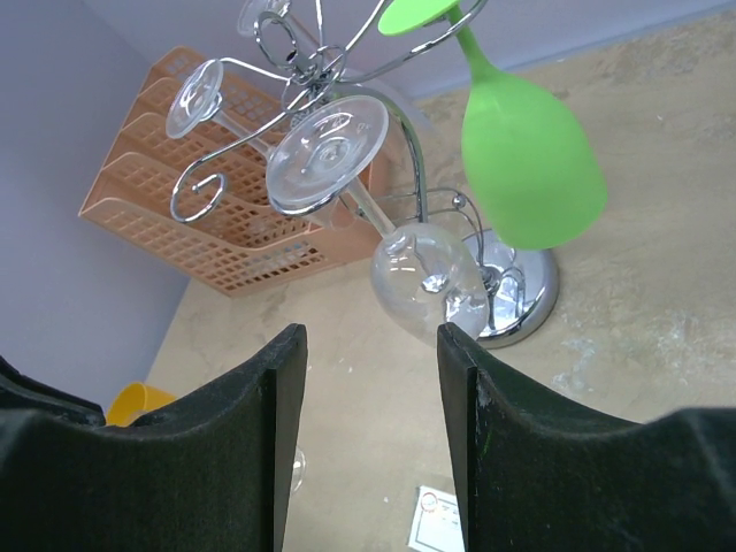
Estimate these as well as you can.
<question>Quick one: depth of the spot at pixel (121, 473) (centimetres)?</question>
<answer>4.6</answer>
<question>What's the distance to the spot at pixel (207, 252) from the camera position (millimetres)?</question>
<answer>682</answer>
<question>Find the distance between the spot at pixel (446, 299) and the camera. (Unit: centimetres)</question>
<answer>29.2</answer>
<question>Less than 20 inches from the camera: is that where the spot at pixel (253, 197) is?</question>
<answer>No</answer>
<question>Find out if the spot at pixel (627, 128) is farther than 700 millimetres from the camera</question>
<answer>No</answer>
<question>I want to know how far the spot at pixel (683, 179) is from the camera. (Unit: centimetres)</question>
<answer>45.5</answer>
